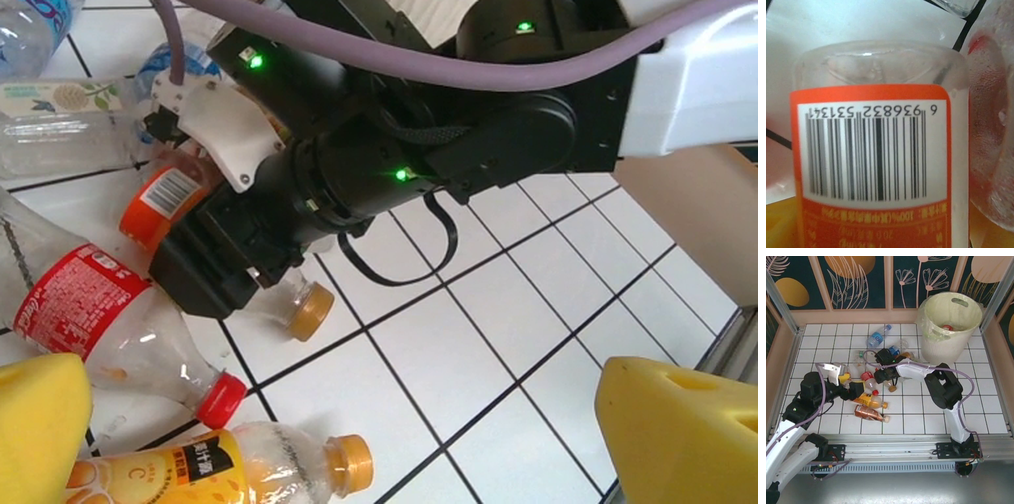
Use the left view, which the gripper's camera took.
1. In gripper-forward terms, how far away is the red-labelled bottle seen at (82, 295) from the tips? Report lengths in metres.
0.15 metres
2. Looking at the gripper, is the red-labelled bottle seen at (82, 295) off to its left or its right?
Left
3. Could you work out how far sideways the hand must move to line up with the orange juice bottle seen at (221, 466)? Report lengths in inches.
Left 2 inches
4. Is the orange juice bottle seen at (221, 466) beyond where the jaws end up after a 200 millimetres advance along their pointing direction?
Nope
